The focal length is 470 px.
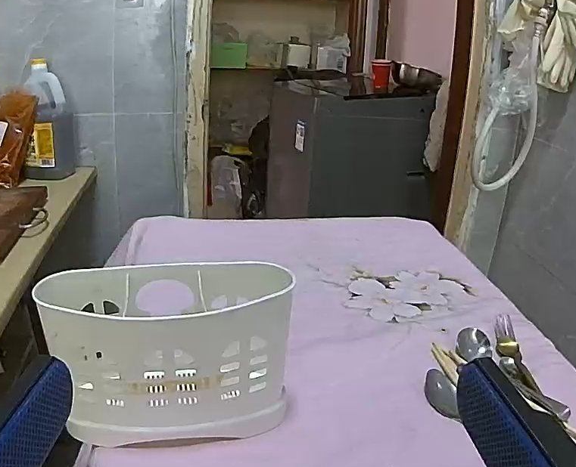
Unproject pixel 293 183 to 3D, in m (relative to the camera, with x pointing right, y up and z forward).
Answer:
(0.019, 0.176, 1.634)

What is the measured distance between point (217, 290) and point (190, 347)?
7.0 cm

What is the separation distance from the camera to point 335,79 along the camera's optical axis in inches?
83.91

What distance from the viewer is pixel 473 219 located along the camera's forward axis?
1226 mm

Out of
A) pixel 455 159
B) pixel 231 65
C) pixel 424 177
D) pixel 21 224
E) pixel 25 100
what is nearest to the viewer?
pixel 21 224

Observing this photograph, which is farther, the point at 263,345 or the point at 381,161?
the point at 381,161

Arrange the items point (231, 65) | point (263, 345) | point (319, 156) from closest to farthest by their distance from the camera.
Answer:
point (263, 345) → point (319, 156) → point (231, 65)

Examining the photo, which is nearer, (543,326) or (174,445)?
(174,445)

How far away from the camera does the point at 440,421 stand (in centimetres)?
37.3

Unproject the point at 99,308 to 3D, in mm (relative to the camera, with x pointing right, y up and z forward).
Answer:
(-147, -60, 342)

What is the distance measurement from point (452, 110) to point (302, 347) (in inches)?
38.57

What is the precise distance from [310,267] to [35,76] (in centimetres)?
67.8

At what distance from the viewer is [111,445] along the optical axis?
322mm

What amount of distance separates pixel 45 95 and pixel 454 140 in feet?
3.384

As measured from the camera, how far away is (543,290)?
3.446 ft

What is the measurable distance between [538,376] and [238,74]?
2.059 meters

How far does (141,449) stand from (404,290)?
0.392 meters

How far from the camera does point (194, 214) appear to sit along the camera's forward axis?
108.7 centimetres

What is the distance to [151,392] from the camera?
1.015ft

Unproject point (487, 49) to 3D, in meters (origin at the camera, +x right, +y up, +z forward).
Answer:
(0.516, 0.468, 1.052)

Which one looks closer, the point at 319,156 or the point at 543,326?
the point at 543,326

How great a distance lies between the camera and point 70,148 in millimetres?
904

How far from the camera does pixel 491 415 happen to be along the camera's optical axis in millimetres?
90
